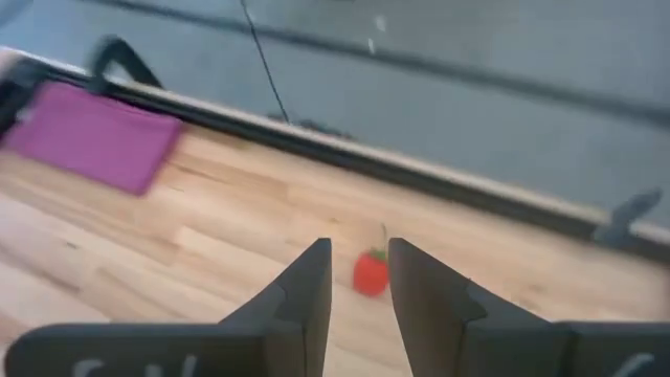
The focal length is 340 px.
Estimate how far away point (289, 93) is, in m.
1.621
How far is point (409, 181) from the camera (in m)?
0.397
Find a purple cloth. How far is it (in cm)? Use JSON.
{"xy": [94, 136], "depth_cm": 46.1}
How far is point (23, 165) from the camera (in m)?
0.463
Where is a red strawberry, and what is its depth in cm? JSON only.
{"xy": [371, 268], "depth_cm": 33.4}
